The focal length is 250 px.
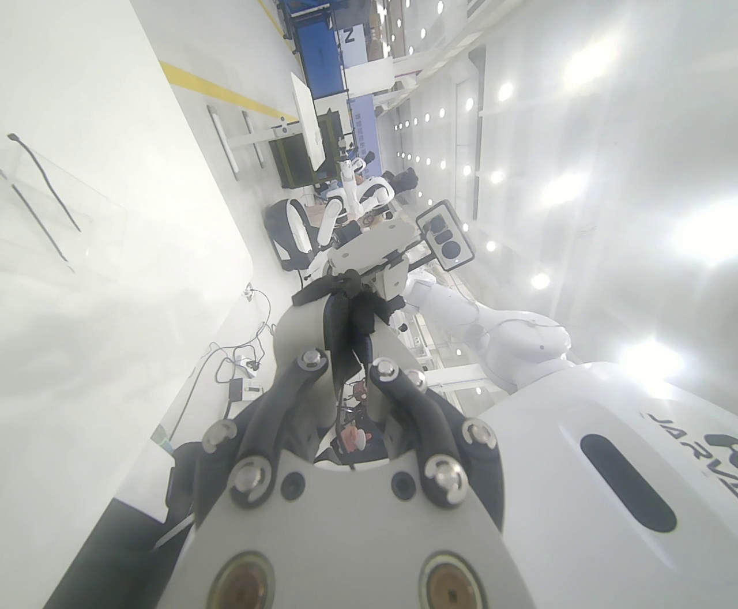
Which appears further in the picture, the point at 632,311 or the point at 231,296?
the point at 632,311

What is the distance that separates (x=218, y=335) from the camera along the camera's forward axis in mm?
1510

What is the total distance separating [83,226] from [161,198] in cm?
14.3

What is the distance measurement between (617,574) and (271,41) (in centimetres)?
531.2

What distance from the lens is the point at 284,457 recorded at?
6.8cm

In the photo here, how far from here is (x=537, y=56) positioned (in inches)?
145.07

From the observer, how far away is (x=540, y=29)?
3.572m

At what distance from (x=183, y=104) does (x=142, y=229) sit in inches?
68.77

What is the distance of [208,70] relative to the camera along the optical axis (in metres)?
1.880

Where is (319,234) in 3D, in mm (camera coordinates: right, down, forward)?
(-373, -708, 2669)

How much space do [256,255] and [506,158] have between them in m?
4.746

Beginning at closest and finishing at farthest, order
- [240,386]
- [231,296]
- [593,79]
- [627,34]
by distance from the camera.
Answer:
[231,296] → [240,386] → [627,34] → [593,79]

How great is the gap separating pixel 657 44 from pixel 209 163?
438.5 centimetres

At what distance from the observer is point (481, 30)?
14.532ft

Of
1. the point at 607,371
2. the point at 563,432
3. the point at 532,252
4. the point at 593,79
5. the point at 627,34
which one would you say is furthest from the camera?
the point at 532,252

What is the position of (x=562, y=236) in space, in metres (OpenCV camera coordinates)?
(3.102, -0.990, 3.844)

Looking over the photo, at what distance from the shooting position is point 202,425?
4.165 feet

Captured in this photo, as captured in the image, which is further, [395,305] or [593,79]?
[593,79]

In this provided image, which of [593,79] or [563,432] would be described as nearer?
[563,432]

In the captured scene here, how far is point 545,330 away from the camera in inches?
16.62

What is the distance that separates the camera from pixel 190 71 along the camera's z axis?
1654 mm

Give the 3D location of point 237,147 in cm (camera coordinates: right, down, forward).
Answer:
(-96.5, -127.8, 212.0)

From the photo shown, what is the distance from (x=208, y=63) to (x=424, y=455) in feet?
9.147
